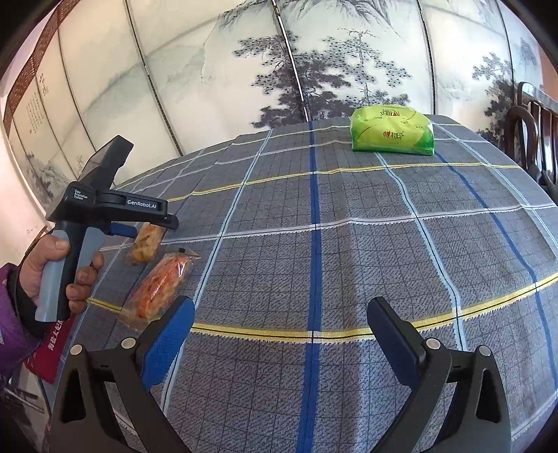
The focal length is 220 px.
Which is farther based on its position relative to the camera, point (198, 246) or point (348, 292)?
point (198, 246)

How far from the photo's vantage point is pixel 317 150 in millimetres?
342

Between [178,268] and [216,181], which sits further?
[216,181]

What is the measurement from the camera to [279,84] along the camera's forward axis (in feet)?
1.763

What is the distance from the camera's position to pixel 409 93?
50.8cm

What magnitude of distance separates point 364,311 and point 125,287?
0.264 meters

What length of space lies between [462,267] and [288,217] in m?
0.179

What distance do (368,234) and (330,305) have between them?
7.6 centimetres

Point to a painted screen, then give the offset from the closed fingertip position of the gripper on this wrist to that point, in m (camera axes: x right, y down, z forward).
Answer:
(279,52), offset (-0.003, -0.581, 0.330)

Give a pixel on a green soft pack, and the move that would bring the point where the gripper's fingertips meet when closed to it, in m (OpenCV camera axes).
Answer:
(392, 130), offset (0.165, -0.193, 0.128)

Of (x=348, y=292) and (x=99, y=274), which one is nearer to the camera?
(x=348, y=292)

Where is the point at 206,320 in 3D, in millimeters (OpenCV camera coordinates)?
(-60, 69, 159)

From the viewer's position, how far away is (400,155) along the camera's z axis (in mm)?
270

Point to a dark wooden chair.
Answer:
[526,132]

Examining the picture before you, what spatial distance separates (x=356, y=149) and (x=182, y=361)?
0.351 m

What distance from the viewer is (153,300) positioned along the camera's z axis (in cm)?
16.1

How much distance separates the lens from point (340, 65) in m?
0.477

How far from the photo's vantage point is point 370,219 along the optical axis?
0.640 ft

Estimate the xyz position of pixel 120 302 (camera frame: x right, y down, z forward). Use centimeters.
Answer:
(-19.1, 7.9, 19.5)

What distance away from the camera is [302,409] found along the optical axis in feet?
0.314
